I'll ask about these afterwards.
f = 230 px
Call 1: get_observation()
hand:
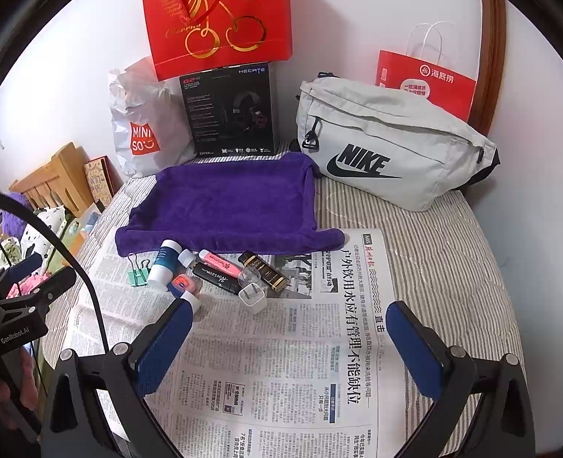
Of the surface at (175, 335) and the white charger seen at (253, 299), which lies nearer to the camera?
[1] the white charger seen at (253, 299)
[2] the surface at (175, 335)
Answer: 2
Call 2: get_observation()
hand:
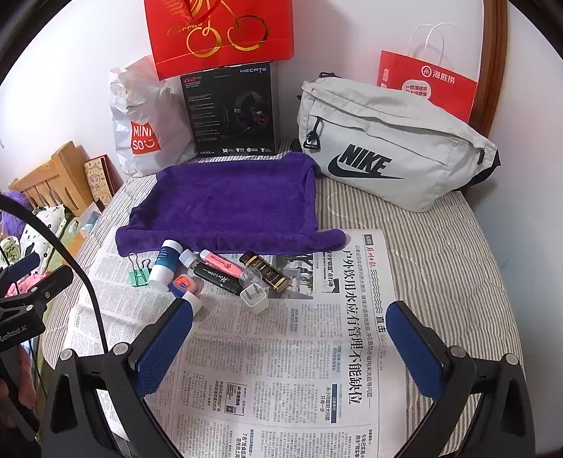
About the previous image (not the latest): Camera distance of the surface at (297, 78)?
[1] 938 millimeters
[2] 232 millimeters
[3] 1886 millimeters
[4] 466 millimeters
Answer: 4
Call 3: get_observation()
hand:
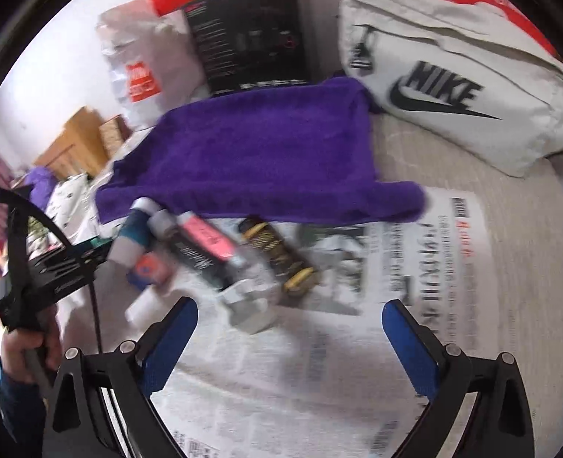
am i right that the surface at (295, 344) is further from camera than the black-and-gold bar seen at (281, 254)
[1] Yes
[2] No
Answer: 2
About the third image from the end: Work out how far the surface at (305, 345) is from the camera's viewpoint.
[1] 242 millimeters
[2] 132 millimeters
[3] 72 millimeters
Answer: 1
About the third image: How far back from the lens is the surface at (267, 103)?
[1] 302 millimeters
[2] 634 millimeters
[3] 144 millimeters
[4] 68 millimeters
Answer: 1
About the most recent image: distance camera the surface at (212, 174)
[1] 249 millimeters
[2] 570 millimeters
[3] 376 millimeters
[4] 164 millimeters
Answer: 1
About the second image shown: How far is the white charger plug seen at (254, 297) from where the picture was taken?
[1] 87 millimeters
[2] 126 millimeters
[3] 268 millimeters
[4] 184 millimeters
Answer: 3
